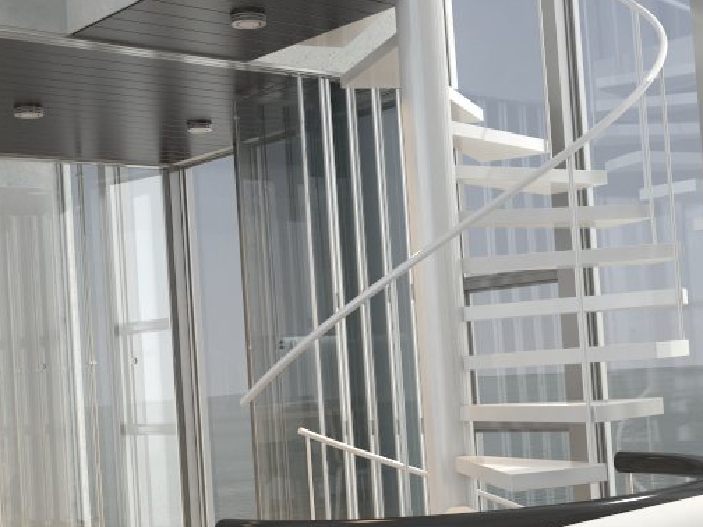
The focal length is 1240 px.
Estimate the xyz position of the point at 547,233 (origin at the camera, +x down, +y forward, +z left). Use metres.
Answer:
(-0.16, 6.37, -1.02)

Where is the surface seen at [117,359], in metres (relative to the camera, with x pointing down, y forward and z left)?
(0.65, 8.56, 1.58)

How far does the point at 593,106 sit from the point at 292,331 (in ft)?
6.26

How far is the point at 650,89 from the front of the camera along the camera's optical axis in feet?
19.3

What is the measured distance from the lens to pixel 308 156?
6.47 meters

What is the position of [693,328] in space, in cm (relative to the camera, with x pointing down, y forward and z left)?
(30, 567, -160)

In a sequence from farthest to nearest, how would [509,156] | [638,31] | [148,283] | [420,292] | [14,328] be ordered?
[148,283] > [14,328] > [509,156] > [638,31] > [420,292]

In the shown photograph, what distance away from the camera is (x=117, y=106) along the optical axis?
6.95m

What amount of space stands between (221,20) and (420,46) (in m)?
0.90

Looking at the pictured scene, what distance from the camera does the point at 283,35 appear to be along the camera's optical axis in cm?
566

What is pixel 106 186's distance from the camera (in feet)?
28.4

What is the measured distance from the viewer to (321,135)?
6.41m

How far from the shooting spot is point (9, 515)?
799 cm

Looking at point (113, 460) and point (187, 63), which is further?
point (113, 460)

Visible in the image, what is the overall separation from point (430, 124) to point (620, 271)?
60.0 inches

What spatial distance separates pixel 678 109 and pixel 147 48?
247 centimetres

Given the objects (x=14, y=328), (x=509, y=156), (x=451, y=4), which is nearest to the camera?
(x=509, y=156)

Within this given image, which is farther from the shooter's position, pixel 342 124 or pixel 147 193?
pixel 147 193

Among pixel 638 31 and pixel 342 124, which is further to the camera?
pixel 342 124

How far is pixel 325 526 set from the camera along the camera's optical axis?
3.99 m

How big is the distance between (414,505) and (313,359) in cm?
105

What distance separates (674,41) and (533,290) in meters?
1.49

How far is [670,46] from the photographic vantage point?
5.78 meters
